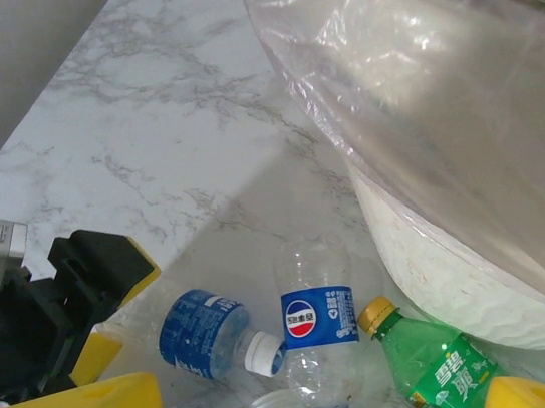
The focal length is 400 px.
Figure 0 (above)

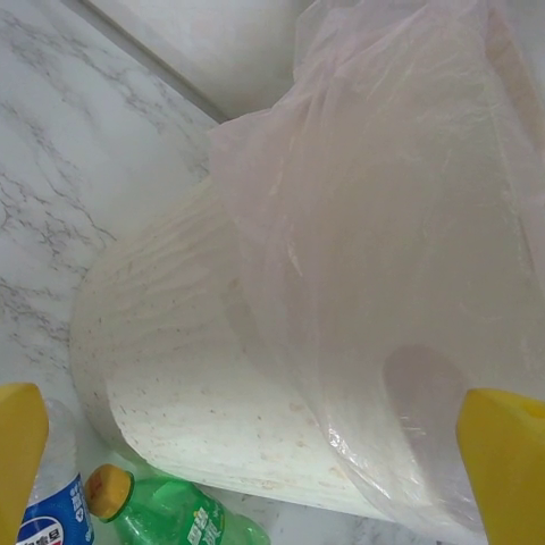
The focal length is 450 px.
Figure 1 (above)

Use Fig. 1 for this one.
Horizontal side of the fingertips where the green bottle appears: left
